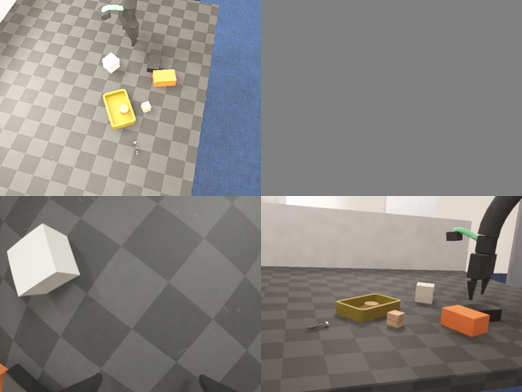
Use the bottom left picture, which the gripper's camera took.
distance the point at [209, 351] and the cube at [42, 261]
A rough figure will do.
Around 0.16 metres, point to point.

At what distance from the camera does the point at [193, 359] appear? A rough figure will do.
The camera is 0.15 metres from the point at [193, 359].

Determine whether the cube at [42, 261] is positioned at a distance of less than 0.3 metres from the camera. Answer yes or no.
Yes

